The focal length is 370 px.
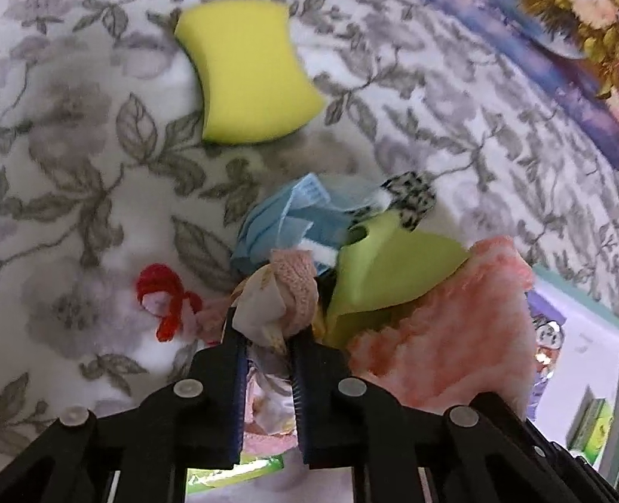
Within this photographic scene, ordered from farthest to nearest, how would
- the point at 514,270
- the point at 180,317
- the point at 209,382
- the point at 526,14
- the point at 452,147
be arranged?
the point at 526,14, the point at 452,147, the point at 514,270, the point at 180,317, the point at 209,382

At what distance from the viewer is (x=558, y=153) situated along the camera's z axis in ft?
1.162

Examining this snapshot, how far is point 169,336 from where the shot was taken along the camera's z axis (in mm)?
161

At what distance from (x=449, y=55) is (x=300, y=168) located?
0.233 m

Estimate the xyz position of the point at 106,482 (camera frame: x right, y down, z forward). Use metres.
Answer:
(-0.043, 0.053, 0.061)

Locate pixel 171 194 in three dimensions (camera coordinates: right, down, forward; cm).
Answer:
(-8.0, -3.3, 20.2)

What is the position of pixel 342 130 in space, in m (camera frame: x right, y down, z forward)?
(0.025, -0.086, 0.253)

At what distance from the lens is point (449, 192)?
27.4 centimetres

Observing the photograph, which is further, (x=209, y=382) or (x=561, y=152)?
(x=561, y=152)

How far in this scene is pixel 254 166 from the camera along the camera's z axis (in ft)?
0.735

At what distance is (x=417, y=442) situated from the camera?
7.1 centimetres

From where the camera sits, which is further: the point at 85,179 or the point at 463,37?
the point at 463,37

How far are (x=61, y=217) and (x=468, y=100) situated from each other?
34.3 centimetres

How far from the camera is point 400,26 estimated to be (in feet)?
1.022

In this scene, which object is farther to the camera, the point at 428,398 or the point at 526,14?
the point at 526,14

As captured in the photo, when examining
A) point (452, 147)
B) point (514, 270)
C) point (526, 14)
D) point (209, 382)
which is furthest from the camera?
point (526, 14)

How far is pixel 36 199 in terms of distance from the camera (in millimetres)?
172

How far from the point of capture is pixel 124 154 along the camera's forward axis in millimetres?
197

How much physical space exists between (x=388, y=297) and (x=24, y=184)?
0.214 m

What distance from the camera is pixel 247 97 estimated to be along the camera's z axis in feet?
0.647

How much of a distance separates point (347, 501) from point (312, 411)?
17.0 centimetres

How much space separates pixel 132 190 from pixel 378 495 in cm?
19.9

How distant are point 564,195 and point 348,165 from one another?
10.97 inches
